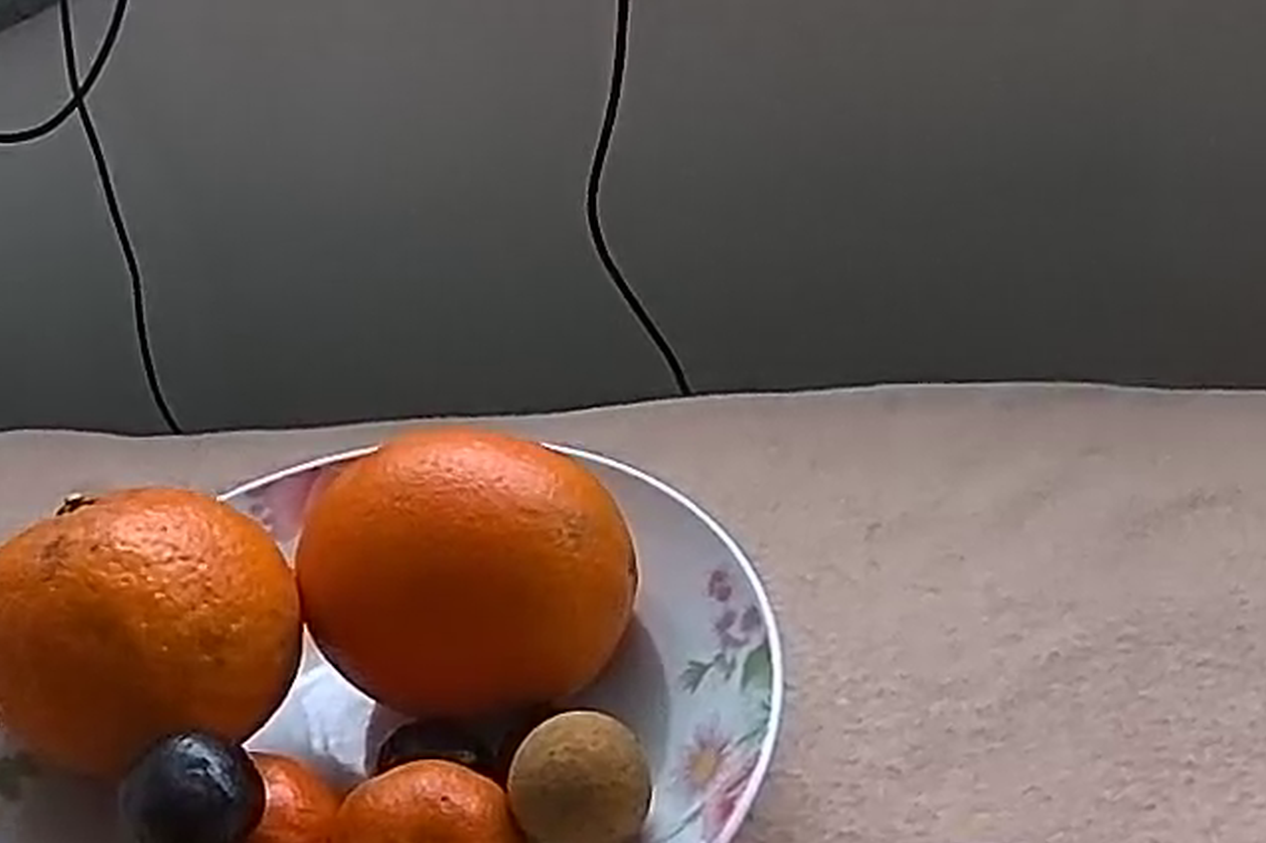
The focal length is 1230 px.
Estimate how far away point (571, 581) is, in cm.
24.1
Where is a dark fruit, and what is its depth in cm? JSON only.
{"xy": [193, 794], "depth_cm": 20.6}
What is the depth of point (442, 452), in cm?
25.5
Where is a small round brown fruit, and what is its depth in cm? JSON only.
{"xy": [579, 786], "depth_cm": 21.1}
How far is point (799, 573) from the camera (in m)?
0.299
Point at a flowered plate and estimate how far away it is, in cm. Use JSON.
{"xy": [700, 669], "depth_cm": 25.1}
